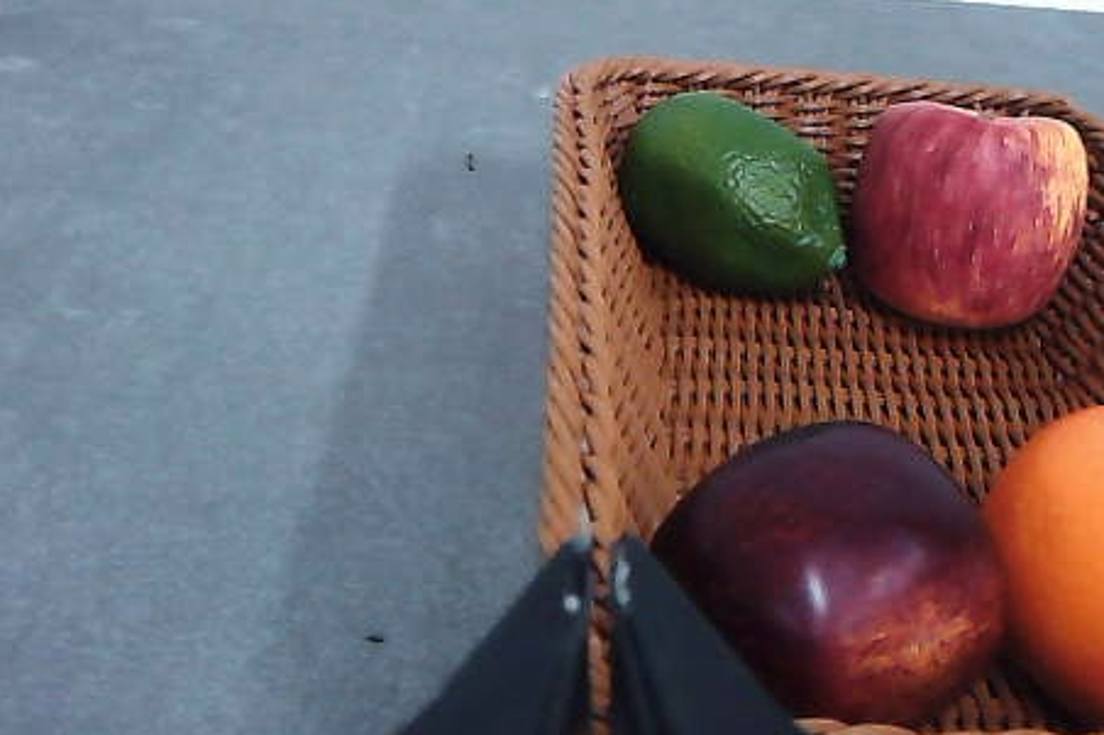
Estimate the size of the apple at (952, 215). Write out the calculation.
Real size ≈ 6.8 cm
Edges: (852, 202), (1080, 232)
Apparent size = √((1080 - 852)² + (232 - 202)²) = 230 px
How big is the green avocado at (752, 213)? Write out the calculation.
Real size ≈ 8.0 cm
Edges: (633, 134), (834, 268)
Apparent size = √((834 - 633)² + (268 - 134)²) = 242 px
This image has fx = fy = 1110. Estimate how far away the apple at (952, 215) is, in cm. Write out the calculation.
Distance from the camera = focal length × real size / apparent size = 1110 × 6.8 / 230 = 32.8 cm
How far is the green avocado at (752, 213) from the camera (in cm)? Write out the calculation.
Distance from the camera = focal length × real size / apparent size = 1110 × 8.0 / 242 = 36.7 cm
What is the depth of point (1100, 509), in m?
0.22
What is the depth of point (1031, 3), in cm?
72.2
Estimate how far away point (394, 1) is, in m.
0.63
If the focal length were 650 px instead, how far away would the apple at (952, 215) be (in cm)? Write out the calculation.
Distance from the camera = focal length × real size / apparent size = 650 × 6.8 / 230 = 19.2 cm
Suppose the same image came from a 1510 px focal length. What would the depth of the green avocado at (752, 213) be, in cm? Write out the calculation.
Distance from the camera = focal length × real size / apparent size = 1510 × 8.0 / 242 = 49.9 cm
